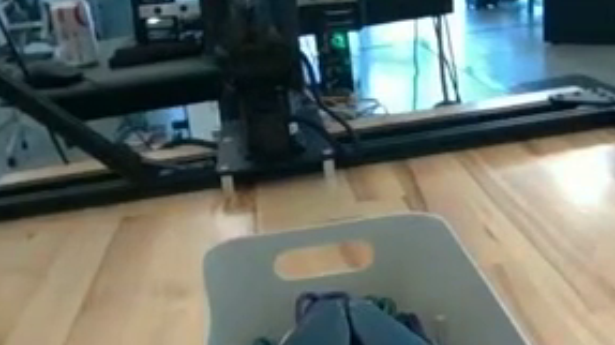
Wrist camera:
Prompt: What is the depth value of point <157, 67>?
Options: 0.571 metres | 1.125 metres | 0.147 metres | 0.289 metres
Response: 1.125 metres

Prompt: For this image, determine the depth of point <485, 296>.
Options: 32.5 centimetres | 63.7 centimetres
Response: 32.5 centimetres

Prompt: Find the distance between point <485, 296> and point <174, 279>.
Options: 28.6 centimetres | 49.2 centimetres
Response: 28.6 centimetres

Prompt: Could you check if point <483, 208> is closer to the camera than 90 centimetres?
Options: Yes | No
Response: Yes

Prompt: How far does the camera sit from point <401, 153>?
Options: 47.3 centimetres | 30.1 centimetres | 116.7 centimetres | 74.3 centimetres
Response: 74.3 centimetres

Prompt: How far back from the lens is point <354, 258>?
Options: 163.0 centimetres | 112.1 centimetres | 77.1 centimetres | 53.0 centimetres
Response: 53.0 centimetres

